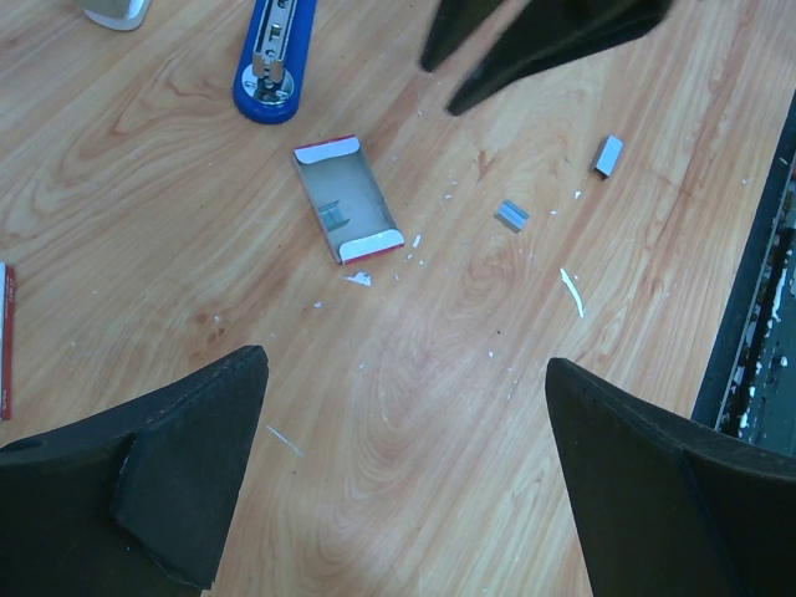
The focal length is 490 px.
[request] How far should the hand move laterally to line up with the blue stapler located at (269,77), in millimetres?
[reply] 79 mm left
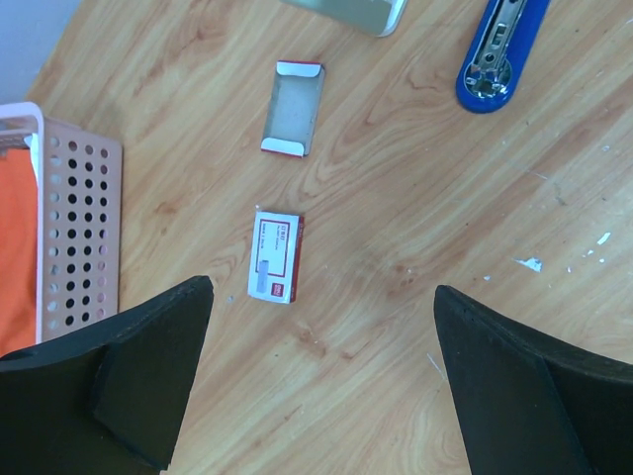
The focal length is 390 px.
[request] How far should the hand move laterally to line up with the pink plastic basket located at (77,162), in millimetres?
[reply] 214 mm left
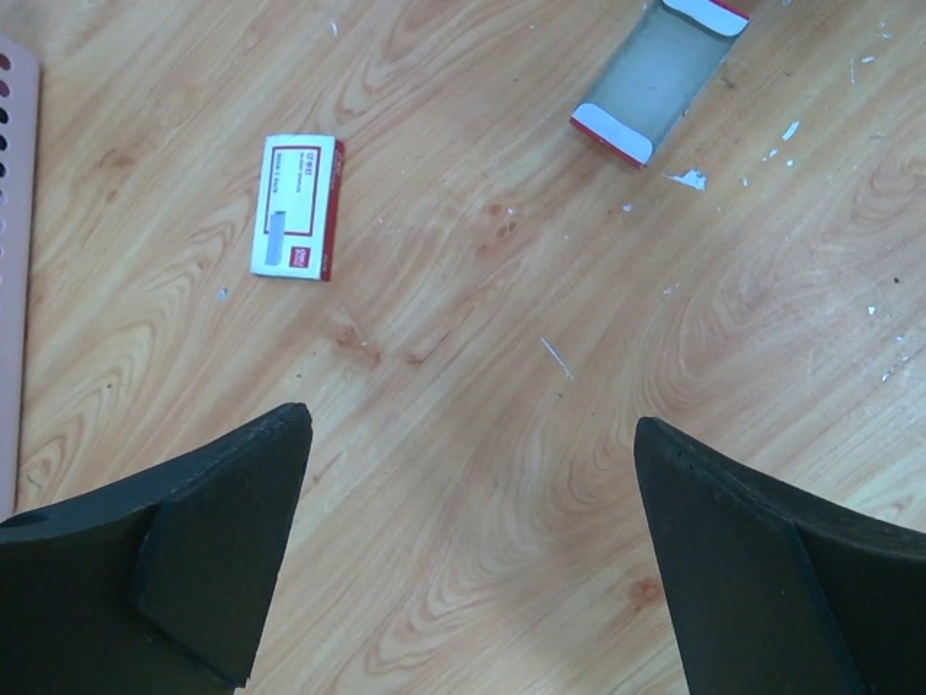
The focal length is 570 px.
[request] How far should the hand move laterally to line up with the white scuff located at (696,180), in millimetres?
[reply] 93 mm right
